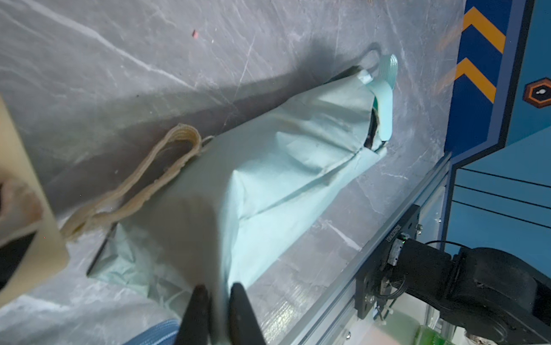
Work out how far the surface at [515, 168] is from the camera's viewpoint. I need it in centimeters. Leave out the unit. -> 62.1
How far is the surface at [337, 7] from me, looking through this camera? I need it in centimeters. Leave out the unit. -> 22.0
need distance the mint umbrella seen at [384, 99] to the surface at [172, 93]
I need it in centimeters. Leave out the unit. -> 15.5
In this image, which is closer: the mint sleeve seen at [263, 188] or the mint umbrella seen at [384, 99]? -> mint sleeve
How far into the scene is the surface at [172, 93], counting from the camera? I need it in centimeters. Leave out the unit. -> 12.7
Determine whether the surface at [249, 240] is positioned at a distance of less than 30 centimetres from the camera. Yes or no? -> yes
